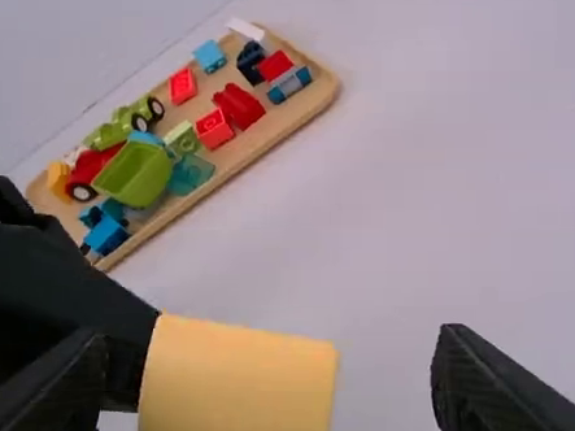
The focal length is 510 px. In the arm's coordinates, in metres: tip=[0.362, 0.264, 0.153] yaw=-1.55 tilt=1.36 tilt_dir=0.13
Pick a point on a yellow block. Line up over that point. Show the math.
Yellow block: pixel (235, 397)
Where the gripper would land: (272, 354)
Offset right in the image ~ 0.000 m
Offset up in the image ~ -0.013 m
Image right, in the arm's axes = (cos(yaw), sin(yaw)) = (cos(-1.55), sin(-1.55)) = (0.021, -1.000)
Image up, in the arm's axes = (-sin(yaw), cos(yaw)) = (1.000, 0.021)
Move = offset right * image right + offset up * image up = 0.000 * (0.021, -1.000) + (-0.013) * (1.000, 0.021) = (-0.013, 0.000) m
Target = tip + move = (0.362, 0.264) + (-0.013, 0.000) = (0.349, 0.264) m
Length of the move = sqrt((-0.013)**2 + 0.000**2) = 0.013 m
Already lined up (within 0.02 m)? 0.013 < 0.02, so yes
